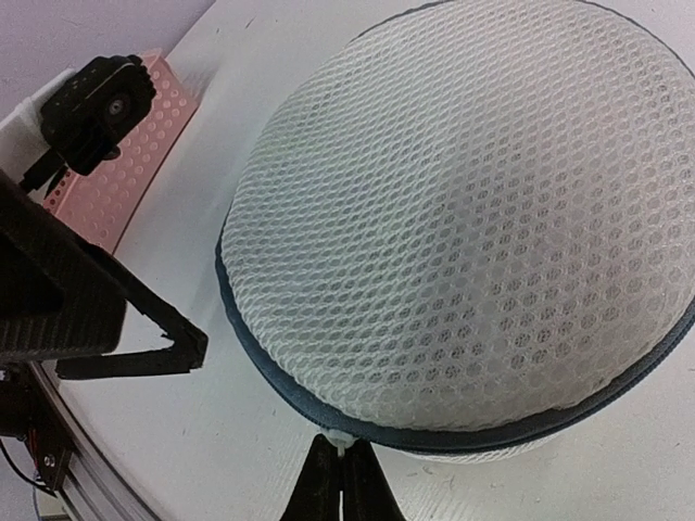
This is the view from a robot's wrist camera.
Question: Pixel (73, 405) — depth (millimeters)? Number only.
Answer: 295

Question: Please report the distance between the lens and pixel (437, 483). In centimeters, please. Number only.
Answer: 17.8

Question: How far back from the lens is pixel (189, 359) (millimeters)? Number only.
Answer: 146

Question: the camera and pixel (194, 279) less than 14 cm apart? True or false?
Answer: false

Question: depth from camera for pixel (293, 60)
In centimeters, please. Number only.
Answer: 35.1

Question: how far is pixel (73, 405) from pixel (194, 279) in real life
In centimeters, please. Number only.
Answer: 20.4

